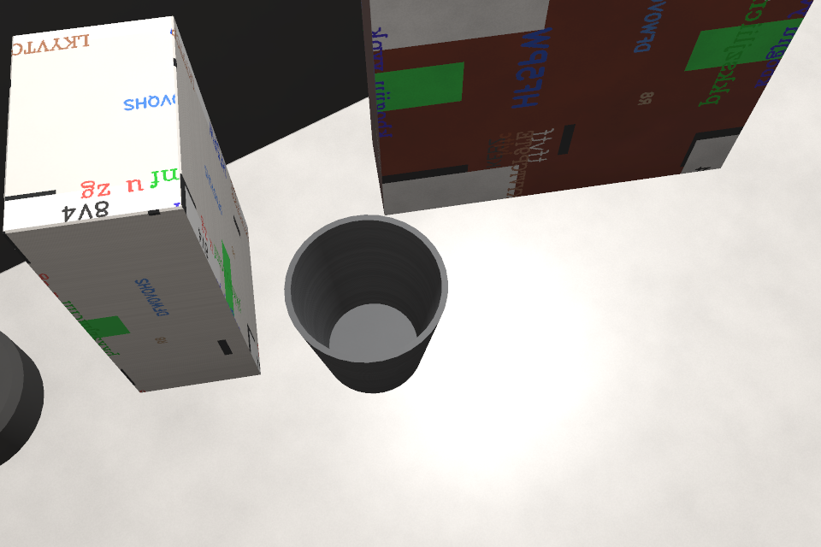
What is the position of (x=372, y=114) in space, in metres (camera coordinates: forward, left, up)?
(0.487, 0.021, 0.087)

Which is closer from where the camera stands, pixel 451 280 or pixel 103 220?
pixel 103 220

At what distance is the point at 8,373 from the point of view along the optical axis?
0.441 meters

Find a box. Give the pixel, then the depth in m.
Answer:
(130, 202), 0.320 m

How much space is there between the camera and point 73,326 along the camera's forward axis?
490mm

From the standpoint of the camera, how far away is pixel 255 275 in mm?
503

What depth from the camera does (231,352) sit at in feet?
1.453

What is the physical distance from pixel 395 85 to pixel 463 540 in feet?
0.733

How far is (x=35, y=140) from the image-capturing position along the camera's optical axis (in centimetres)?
33.2

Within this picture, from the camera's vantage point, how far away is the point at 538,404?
0.468 metres

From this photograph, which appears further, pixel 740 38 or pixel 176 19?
pixel 176 19

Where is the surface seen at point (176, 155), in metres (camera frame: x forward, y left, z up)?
(0.329, 0.087, 0.044)

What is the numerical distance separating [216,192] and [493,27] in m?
0.146

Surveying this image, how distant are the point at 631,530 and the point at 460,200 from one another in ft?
0.668

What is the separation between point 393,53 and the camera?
394 millimetres

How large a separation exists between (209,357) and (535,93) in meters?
0.209

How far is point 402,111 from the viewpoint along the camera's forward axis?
0.432 metres

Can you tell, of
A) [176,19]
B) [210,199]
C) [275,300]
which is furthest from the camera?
[176,19]
